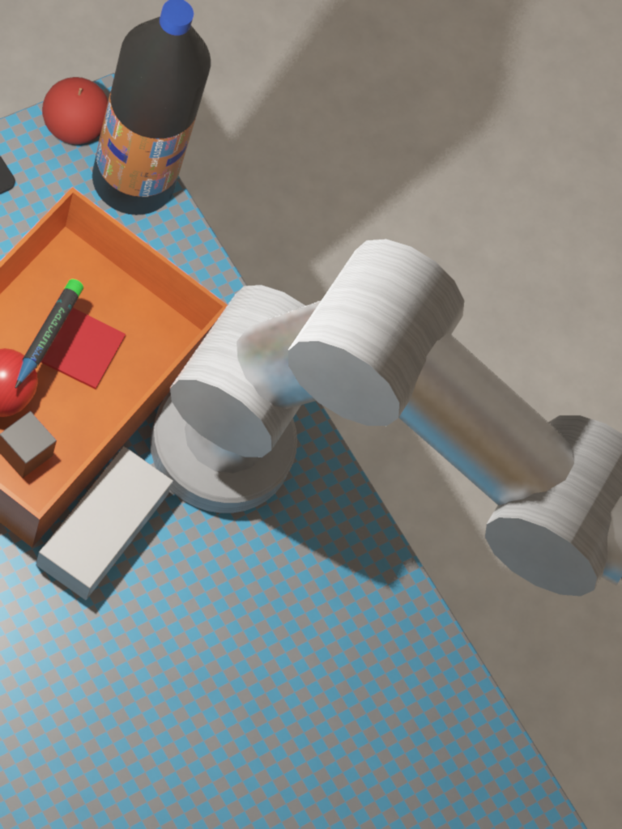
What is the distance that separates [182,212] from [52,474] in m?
0.333

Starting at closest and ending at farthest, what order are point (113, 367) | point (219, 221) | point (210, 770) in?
point (210, 770), point (113, 367), point (219, 221)

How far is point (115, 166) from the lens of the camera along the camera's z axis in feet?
7.717

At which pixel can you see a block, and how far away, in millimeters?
(27,444), 2247 millimeters

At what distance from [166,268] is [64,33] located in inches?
38.45

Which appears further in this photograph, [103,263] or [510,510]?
[103,263]

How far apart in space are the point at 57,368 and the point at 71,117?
0.876 ft

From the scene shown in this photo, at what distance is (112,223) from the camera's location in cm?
233.1

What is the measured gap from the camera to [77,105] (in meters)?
2.389

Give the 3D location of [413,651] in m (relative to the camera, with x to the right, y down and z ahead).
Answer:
(0.101, 0.233, 2.286)

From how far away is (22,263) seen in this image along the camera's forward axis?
7.696 feet

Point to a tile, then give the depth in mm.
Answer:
(83, 348), 2340 mm

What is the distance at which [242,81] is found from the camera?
3235 millimetres

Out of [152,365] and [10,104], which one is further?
[10,104]

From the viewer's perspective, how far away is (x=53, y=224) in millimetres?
2352

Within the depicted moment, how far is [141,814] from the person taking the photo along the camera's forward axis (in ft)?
7.102

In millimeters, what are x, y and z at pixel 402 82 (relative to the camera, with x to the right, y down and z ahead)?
(130, -468, 3287)

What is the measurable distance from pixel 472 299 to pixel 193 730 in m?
1.111

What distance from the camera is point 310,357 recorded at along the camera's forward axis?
6.458 ft
